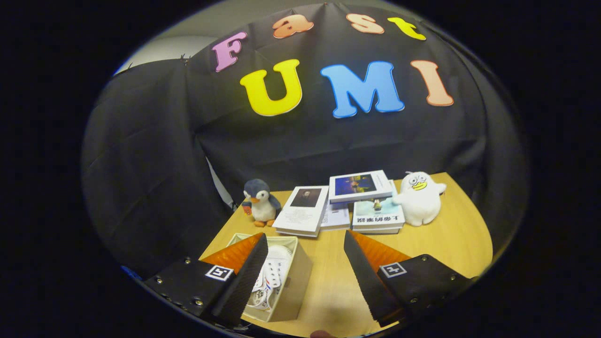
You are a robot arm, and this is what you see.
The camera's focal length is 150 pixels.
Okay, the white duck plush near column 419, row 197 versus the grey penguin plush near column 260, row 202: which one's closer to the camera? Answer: white duck plush
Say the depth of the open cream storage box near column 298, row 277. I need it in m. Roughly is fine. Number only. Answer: 0.28
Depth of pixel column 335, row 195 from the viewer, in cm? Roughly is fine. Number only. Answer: 57
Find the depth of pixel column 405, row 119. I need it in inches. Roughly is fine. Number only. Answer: 23
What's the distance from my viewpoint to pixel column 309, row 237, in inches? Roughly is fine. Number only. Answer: 21
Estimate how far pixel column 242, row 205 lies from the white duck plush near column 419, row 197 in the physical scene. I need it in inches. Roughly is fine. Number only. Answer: 28
